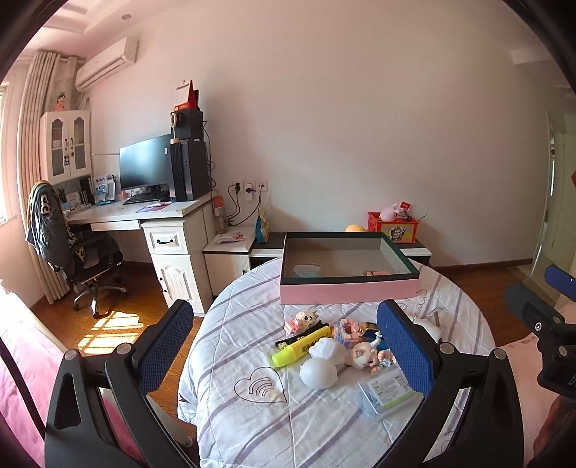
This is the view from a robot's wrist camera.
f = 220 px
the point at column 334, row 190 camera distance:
150.6 cm.
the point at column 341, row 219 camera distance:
157.3 cm.
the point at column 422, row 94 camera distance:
118.1 cm.
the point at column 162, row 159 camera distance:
133.9 cm.
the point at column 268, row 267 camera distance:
54.5 cm.
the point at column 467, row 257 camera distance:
160.0 cm.
